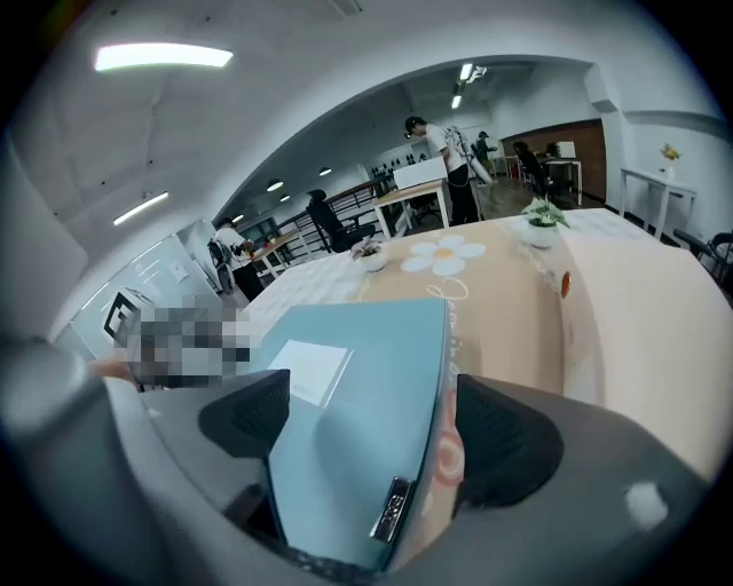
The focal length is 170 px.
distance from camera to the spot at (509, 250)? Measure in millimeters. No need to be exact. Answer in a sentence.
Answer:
From the viewpoint of this photo, the spot at (509, 250) is 271 millimetres away.
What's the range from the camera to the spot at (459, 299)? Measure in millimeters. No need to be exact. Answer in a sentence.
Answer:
The distance from the camera to the spot at (459, 299) comes out to 231 millimetres.
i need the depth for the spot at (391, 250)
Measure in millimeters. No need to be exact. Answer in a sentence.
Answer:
In camera coordinates, the spot at (391, 250) has a depth of 464 millimetres.
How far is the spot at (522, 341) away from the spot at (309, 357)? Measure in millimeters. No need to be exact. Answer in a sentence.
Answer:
The distance separating the spot at (522, 341) and the spot at (309, 357) is roughly 224 millimetres.
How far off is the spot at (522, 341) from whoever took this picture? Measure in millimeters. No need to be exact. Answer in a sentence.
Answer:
The estimated depth of the spot at (522, 341) from the camera is 144 millimetres.
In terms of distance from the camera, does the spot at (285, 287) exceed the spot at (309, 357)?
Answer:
Yes
